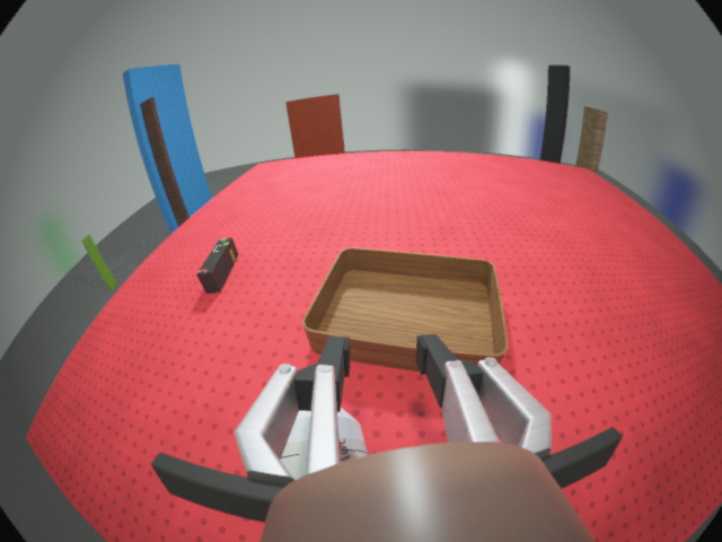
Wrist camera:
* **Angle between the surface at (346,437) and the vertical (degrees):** 43
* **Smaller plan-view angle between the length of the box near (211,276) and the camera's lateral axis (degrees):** 87
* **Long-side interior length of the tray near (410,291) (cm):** 16
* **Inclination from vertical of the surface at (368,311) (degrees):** 90
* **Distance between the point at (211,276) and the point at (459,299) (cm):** 29
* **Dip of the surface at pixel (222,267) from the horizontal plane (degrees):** 89
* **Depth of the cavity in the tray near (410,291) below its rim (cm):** 3
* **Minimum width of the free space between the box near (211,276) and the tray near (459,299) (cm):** 15
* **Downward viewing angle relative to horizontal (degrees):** 38
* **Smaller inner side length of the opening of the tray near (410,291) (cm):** 12
